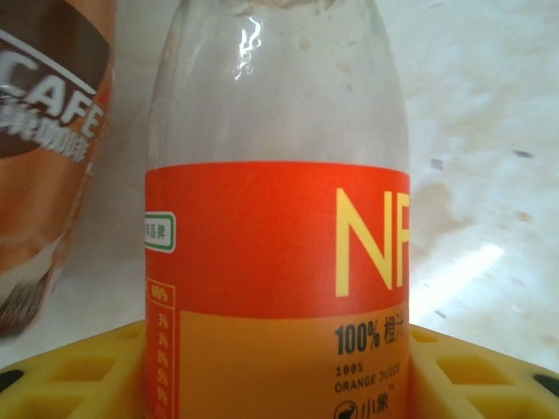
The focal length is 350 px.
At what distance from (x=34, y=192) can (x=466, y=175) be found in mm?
154

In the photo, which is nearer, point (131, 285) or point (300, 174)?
point (300, 174)

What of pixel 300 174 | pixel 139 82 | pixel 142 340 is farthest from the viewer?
pixel 139 82

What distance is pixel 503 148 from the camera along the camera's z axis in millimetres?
145

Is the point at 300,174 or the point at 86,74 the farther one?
the point at 86,74

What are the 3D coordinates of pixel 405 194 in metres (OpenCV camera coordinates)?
(0.026, -0.004, 0.068)

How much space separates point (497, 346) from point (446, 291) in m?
0.036

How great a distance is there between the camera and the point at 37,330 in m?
0.131

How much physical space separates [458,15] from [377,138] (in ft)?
0.368

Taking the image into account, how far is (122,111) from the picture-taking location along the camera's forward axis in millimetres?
129

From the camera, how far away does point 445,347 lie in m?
0.074

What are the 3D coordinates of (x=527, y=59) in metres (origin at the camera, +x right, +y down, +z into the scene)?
(0.108, -0.065, 0.144)

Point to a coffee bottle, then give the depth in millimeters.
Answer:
(44, 157), 84 millimeters

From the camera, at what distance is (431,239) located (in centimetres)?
14.5

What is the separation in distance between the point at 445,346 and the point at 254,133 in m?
0.061

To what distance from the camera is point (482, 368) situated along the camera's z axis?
7.0 cm

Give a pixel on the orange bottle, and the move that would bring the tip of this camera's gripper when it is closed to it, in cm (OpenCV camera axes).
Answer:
[278, 245], offset (0.0, -2.9, -3.9)

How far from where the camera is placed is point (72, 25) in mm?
84

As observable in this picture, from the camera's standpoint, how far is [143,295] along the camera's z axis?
135mm
